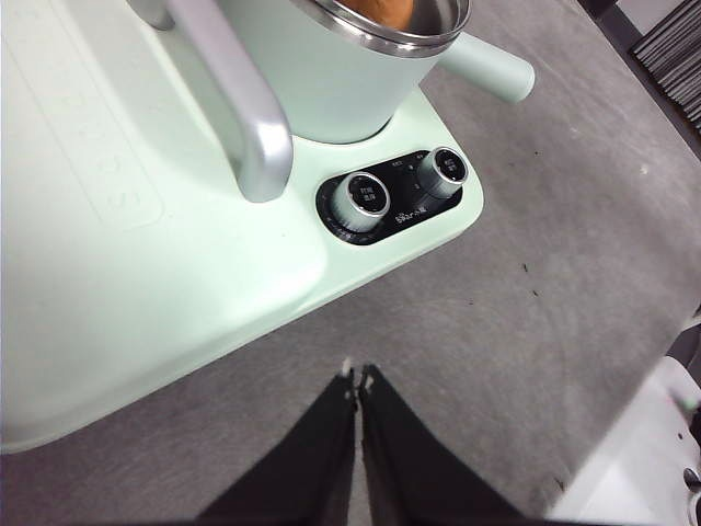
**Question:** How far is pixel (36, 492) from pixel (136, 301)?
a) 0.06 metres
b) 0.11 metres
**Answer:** b

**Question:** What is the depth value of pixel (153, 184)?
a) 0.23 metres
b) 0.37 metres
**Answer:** a

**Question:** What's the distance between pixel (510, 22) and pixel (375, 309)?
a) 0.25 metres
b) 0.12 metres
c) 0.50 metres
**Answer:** c

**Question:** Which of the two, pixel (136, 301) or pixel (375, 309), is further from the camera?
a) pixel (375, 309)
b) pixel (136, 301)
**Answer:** a

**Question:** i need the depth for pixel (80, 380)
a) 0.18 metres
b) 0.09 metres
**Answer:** a

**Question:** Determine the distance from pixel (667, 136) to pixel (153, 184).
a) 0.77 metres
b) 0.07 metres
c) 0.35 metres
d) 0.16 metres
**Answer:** a

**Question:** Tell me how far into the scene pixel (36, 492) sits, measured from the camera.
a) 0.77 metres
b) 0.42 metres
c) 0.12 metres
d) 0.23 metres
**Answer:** d

